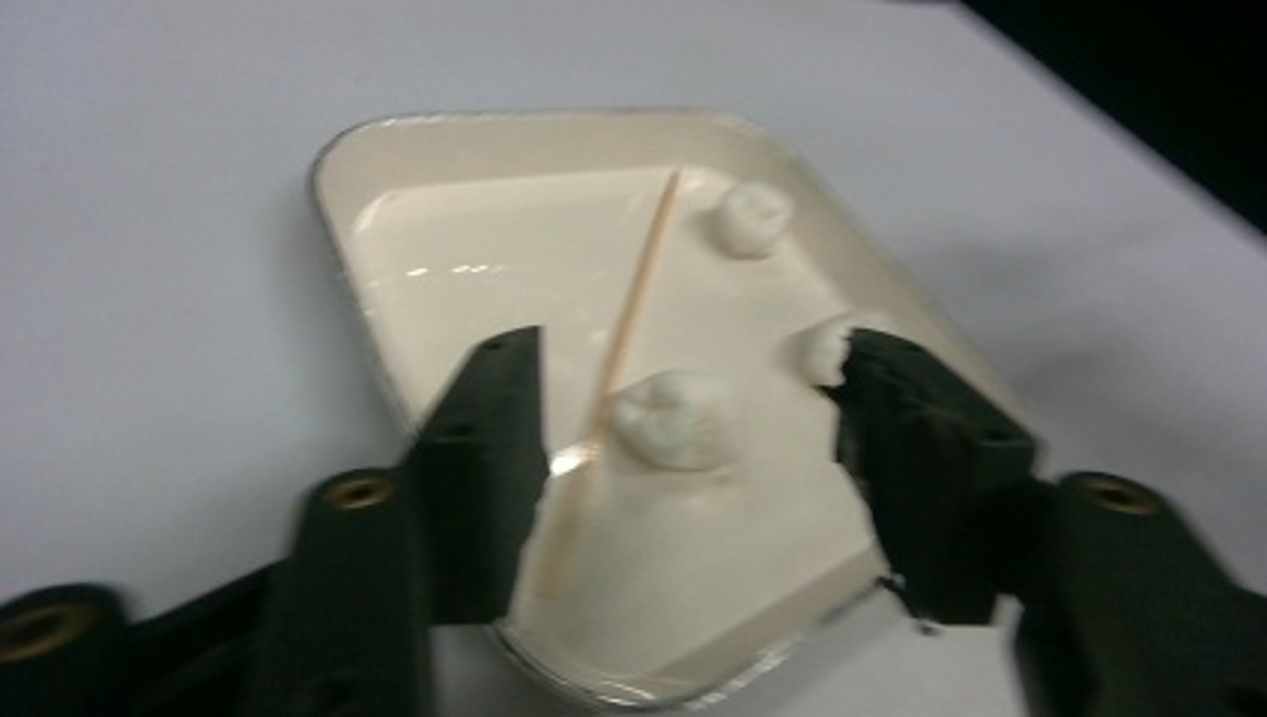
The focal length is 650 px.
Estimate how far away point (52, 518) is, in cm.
10.6
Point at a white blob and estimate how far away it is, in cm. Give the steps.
Pixel: (673, 419)
Edge pixels: (614, 421), (736, 421)
Size in pixels = 736 - 614 = 122 px
Actual size: about 2.9 cm
Depth = focal length * actual size / size in pixels = 650 * 2.9 / 122 = 15.5 cm
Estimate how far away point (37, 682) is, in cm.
4.8
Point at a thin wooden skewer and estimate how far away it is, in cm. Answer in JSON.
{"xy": [557, 548], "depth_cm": 12.9}
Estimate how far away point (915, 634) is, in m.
0.143
